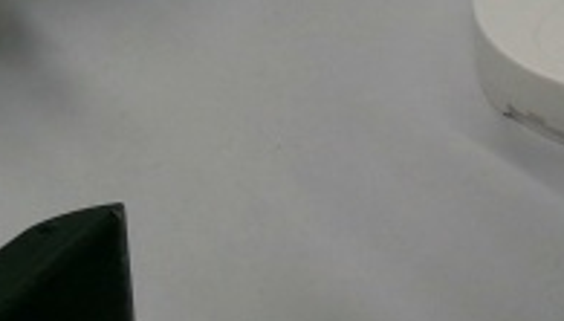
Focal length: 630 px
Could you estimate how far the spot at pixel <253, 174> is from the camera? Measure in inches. About 8.8in
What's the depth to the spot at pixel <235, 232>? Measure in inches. About 8.3in
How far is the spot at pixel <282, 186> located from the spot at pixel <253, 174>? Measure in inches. About 0.5in
